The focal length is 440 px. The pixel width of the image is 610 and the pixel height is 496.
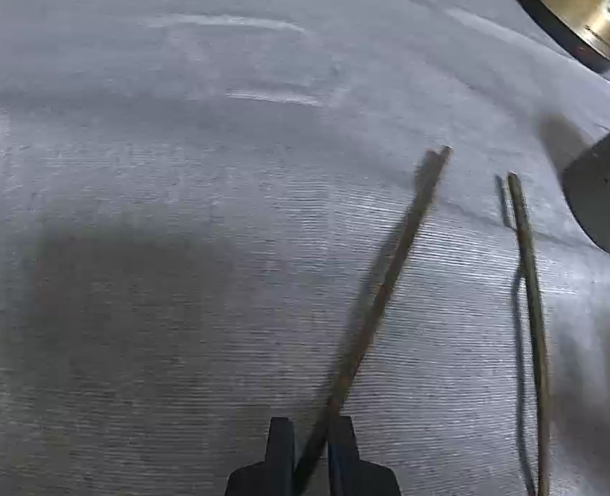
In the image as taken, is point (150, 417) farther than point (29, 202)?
No

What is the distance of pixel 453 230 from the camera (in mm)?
206

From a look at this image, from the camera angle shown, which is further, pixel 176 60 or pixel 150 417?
pixel 176 60

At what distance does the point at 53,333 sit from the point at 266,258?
0.082 metres

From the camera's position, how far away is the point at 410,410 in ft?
0.506

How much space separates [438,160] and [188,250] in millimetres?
144

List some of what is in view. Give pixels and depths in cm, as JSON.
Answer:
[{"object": "brass kettle", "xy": [609, 0], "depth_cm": 35.4}, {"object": "dark chopstick", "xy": [380, 291], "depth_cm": 17.6}]

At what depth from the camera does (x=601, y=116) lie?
36.8 centimetres

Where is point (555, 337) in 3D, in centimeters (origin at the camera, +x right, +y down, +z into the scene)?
(13.0, 4.2, 19.9)

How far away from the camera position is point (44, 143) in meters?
0.161

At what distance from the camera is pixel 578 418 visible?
18.1cm

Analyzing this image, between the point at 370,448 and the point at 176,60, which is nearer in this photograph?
the point at 370,448

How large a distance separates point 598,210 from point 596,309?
0.217 feet

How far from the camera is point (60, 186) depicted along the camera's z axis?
154 millimetres

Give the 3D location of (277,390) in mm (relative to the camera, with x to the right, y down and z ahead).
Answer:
(-9, 48, 143)

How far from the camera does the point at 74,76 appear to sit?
0.184 meters

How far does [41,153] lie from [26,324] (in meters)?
0.075

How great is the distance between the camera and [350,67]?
0.246m
